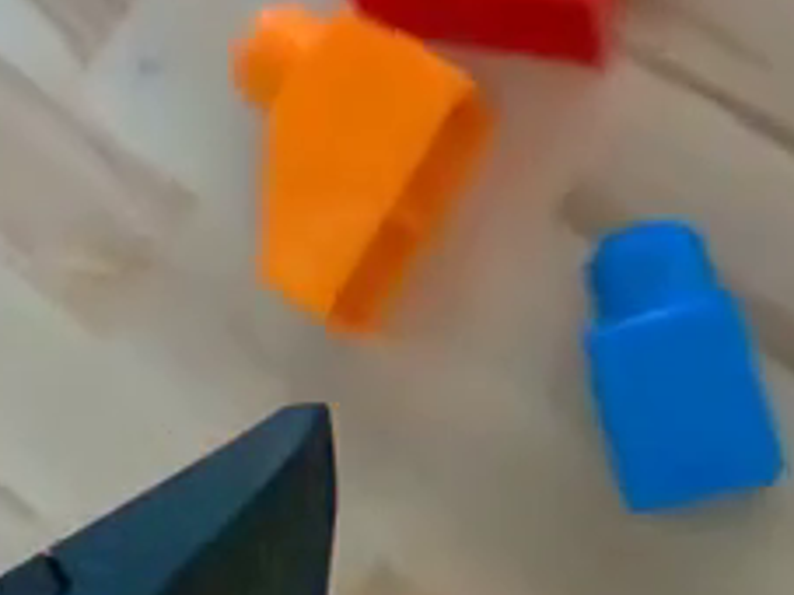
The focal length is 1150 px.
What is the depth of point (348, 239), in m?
0.25
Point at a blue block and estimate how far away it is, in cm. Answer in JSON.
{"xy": [676, 369], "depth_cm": 23.1}
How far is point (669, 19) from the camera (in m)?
0.28
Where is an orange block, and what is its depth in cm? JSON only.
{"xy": [362, 166], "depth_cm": 25.0}
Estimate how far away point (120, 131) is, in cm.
29.7
